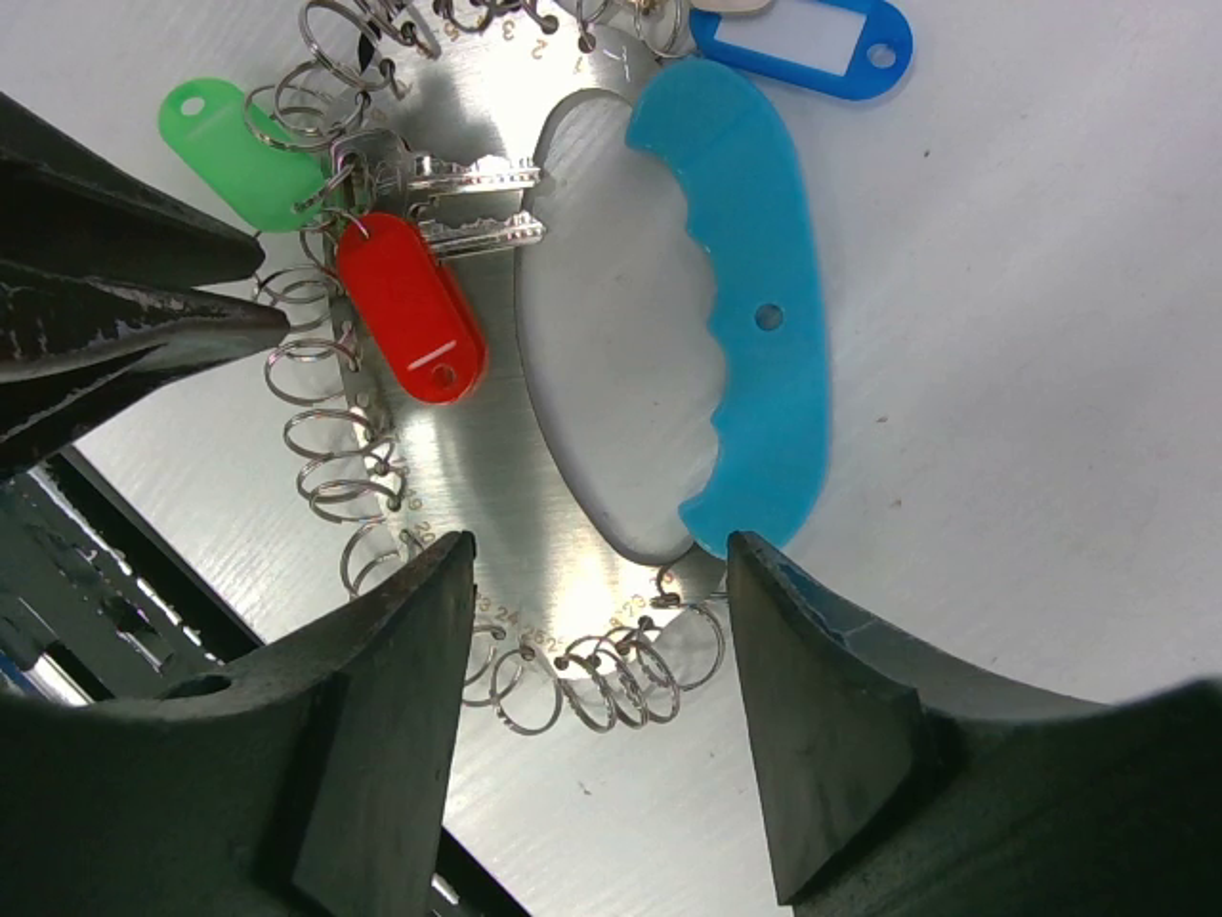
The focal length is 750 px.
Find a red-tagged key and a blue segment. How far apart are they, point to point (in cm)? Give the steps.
Red-tagged key: pixel (409, 300), depth ≈ 18.0 cm
Blue segment: pixel (701, 119), depth ≈ 16.5 cm
Offset in the image plane ≈ 7.8 cm
Depth offset = 18.0 − 16.5 = 1.5 cm
Total distance = √(offset in the image plane² + depth offset²) = √(7.8² + 1.5²) = 7.9 cm
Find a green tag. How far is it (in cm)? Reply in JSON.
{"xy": [260, 180], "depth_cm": 17.7}
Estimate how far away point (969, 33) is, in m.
0.156
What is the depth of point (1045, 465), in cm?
17.0
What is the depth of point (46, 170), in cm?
11.6
